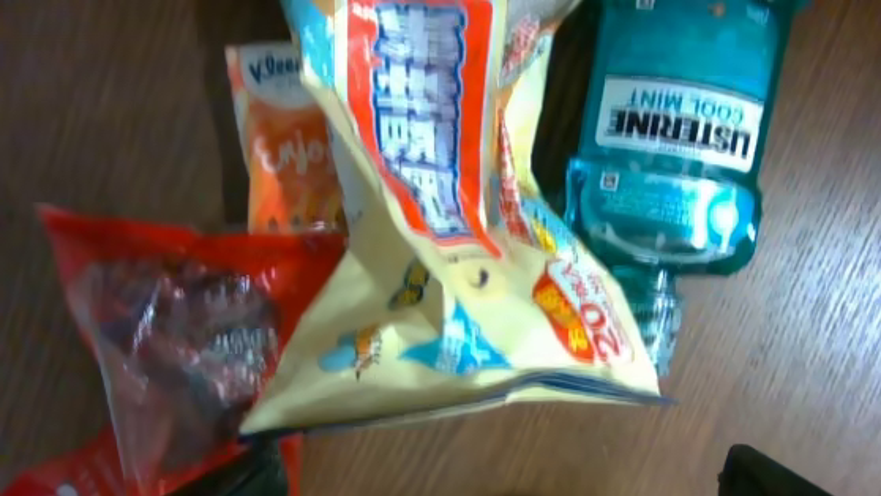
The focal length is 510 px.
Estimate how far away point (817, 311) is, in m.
0.217
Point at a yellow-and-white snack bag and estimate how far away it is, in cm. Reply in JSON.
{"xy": [442, 237], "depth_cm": 14.0}
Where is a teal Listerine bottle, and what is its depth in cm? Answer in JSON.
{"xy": [679, 142], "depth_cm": 17.5}
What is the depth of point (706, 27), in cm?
17.3
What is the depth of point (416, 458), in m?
0.221
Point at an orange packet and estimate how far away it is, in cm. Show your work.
Position in the image: (284, 142)
Opposite edges: (272, 42), (297, 229)
Size in pixels = sqrt((297 - 272)^2 + (229 - 42)^2) = 189 px
Actual size: about 6.5 cm
Depth = focal length * actual size / size in pixels = 510 * 6.5 / 189 = 17.5 cm
